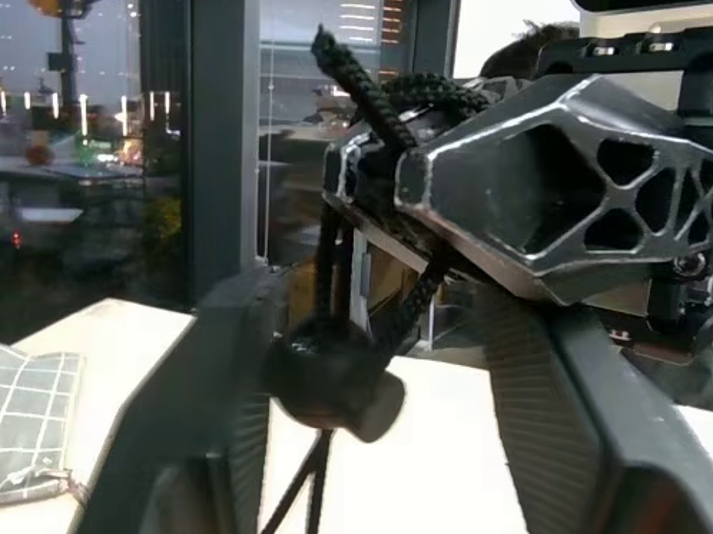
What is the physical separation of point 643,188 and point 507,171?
0.86 inches

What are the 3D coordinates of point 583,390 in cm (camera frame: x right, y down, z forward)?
(2.7, 1.5, 7.1)

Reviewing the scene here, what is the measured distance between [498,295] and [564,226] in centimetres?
1.5

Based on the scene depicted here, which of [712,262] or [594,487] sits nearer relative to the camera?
[594,487]

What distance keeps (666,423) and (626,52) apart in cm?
9.1

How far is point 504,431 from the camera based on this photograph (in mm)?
89

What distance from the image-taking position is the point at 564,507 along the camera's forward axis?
0.08m

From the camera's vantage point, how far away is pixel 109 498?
0.07m

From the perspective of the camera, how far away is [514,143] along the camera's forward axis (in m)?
0.08

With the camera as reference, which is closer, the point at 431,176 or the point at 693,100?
the point at 431,176

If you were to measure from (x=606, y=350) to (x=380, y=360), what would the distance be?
1.19 inches

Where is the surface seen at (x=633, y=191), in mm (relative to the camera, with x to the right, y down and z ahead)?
(37, -10, 76)

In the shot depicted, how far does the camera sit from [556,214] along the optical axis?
78 mm

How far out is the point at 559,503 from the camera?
7.7cm

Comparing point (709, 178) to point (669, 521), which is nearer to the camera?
point (669, 521)

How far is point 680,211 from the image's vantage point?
87mm

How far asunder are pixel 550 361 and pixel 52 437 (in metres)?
0.48

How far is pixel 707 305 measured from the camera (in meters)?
0.12

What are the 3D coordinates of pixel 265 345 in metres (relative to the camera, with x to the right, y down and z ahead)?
(-0.013, 0.011, 0.082)

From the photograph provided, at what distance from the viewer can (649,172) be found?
3.07 inches
